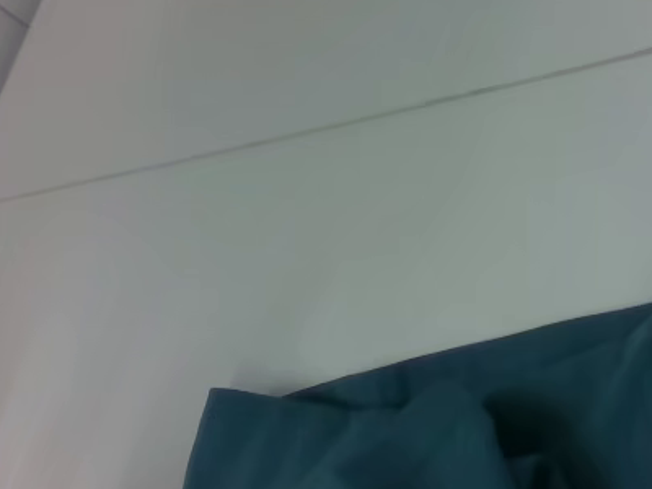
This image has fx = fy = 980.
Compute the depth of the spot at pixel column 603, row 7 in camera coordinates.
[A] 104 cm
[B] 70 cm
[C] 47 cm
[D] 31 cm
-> C
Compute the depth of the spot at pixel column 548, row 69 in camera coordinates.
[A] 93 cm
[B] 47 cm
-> B
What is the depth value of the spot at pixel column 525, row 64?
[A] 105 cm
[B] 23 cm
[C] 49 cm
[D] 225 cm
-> C
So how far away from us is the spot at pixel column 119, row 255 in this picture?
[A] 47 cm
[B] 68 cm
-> B
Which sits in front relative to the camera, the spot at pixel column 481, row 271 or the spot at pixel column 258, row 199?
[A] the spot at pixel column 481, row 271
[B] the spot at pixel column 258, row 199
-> A
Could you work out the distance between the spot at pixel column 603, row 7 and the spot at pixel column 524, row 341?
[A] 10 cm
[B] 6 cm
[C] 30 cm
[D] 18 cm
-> D
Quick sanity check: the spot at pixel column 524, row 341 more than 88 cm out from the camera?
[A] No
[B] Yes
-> A
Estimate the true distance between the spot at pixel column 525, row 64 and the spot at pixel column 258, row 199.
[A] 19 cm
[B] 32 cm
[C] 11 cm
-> A
